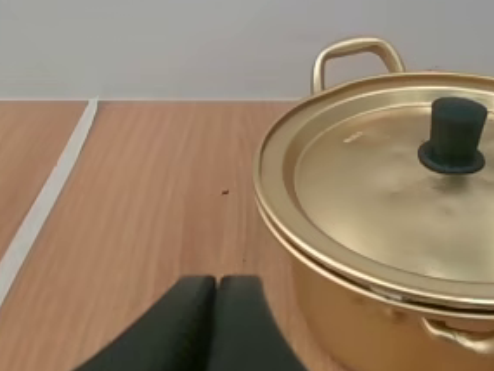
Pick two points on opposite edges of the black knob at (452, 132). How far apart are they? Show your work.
Actual size ≈ 3.1 cm
Opposite edges: (450, 174), (455, 98)
Size in the image = √((455 - 450)² + (174 - 98)²) = 76 px
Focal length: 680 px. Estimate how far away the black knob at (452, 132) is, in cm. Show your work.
Depth = focal length · actual size / size in the image = 680 · 3.1 / 76 = 27.7 cm
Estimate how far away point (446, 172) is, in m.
0.27
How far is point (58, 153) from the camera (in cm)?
43.5
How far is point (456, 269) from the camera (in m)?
0.24
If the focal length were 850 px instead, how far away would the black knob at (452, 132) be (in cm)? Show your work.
Depth = focal length · actual size / size in the image = 850 · 3.1 / 76 = 34.7 cm
